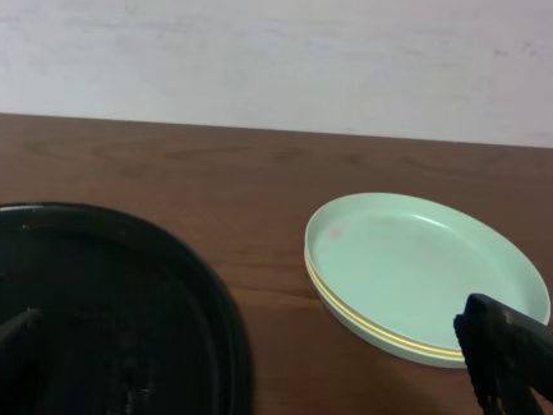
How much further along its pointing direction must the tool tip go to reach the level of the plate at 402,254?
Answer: 0.236 m.
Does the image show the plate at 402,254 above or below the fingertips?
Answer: Above.
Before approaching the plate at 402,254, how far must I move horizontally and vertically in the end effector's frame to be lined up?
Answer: 0.139 m to the right and 0.136 m down.
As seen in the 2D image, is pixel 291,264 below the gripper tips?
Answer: No.
